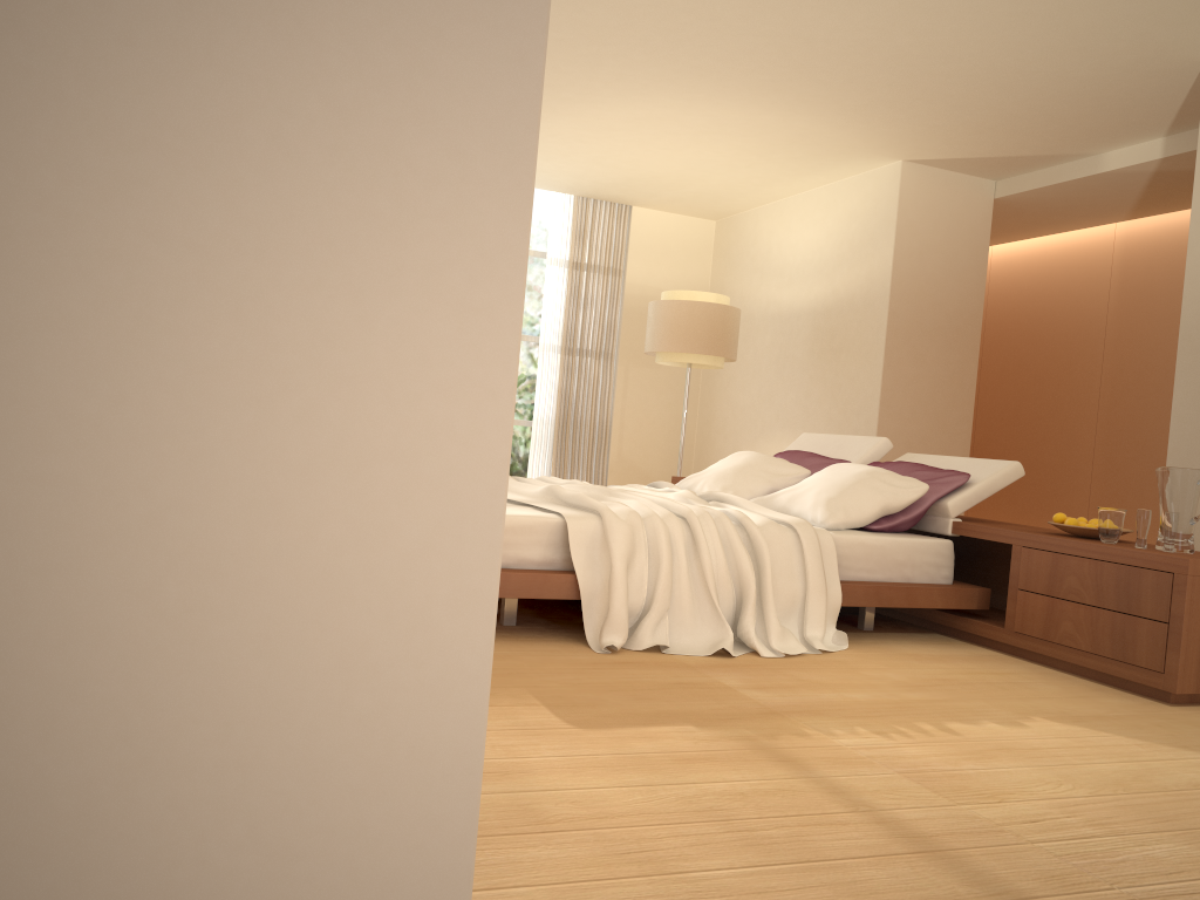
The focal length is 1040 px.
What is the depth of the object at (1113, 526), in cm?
422.2
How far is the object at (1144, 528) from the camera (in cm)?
407.6
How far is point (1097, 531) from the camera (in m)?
4.447
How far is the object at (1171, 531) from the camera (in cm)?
401.0
